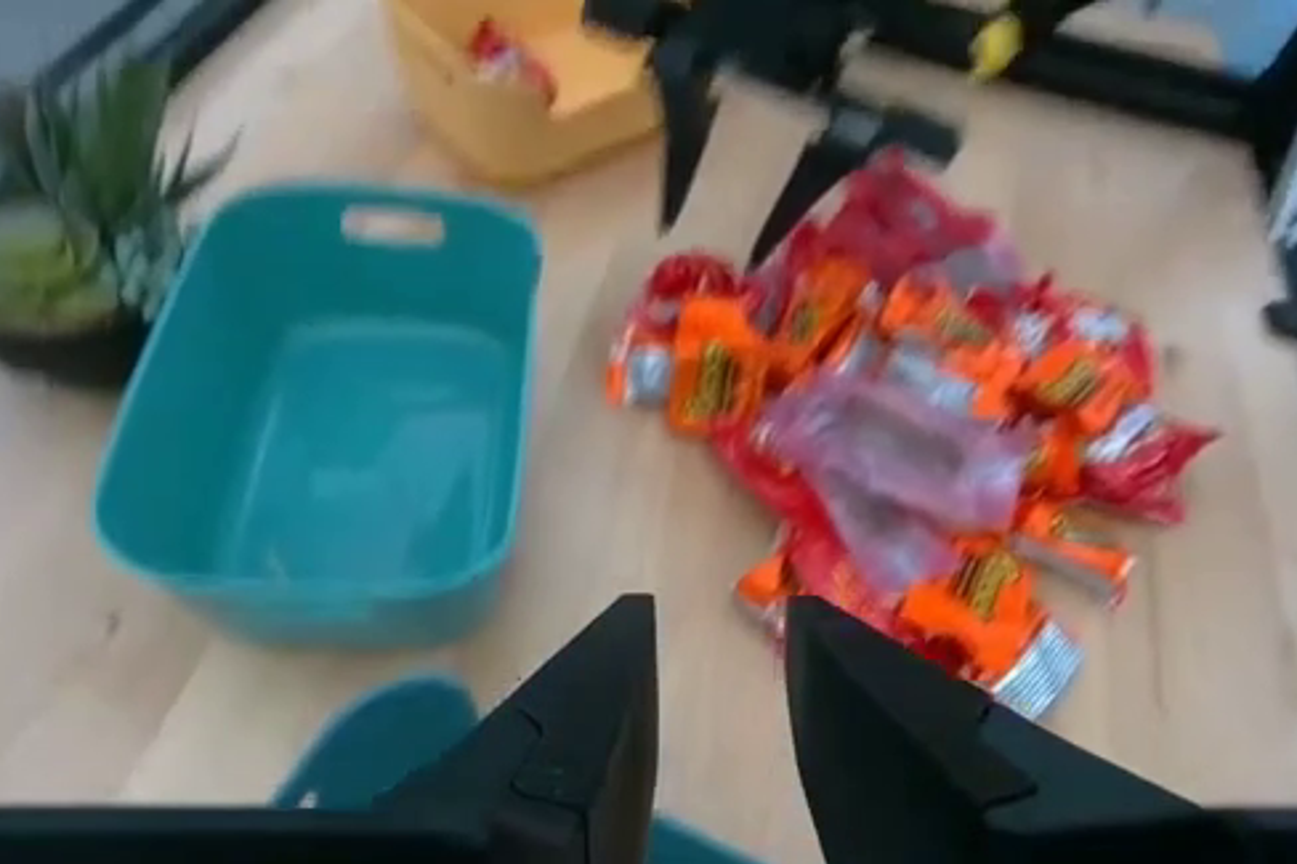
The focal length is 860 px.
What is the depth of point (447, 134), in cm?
51.8
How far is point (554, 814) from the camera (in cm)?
5.5
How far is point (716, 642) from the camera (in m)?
0.375
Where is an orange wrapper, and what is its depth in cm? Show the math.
Location: (716, 389)
Endpoints: (717, 299), (717, 426)
Apparent size = 426 - 299 = 127 px
True size: about 6.2 cm
Depth = focal length * true size / apparent size = 860 * 6.2 / 127 = 42.0 cm
